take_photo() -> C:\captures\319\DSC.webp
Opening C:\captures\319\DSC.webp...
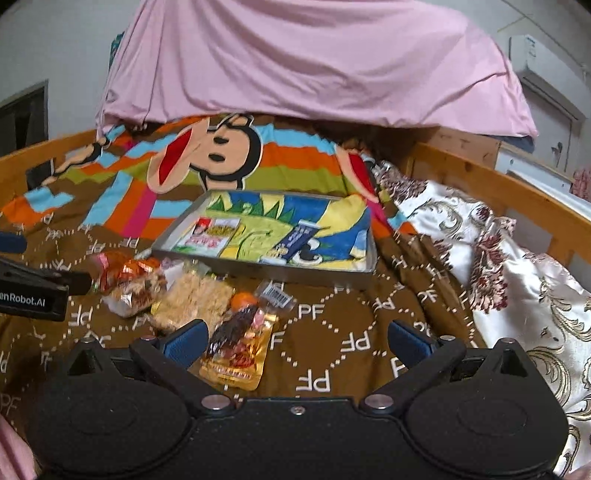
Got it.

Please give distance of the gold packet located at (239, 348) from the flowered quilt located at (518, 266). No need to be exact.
15 inches
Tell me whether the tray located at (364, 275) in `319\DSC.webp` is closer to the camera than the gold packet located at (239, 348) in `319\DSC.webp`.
no
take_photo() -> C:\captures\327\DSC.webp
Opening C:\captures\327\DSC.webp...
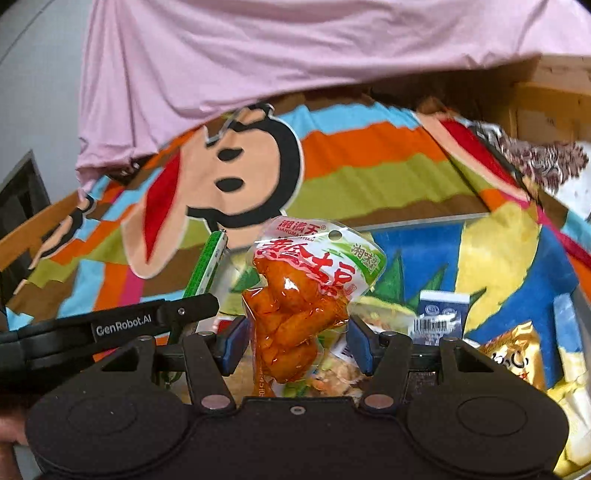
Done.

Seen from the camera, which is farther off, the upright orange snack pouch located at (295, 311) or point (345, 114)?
point (345, 114)
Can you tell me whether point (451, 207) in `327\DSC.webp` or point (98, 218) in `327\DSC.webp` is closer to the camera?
point (451, 207) in `327\DSC.webp`
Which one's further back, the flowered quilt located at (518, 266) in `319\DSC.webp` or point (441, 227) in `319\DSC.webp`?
point (441, 227) in `319\DSC.webp`
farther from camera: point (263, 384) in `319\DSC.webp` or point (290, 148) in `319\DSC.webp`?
point (290, 148) in `319\DSC.webp`
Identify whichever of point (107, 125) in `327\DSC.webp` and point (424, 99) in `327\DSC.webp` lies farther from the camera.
point (107, 125) in `327\DSC.webp`
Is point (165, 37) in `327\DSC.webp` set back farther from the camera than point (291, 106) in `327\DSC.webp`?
yes
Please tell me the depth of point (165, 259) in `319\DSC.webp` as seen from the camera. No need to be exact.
16 inches
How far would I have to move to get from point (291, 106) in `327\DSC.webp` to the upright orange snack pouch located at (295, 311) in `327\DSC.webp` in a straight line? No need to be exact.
18 inches
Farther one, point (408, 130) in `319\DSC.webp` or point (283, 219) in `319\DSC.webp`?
point (408, 130) in `319\DSC.webp`
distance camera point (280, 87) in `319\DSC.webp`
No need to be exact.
31 inches
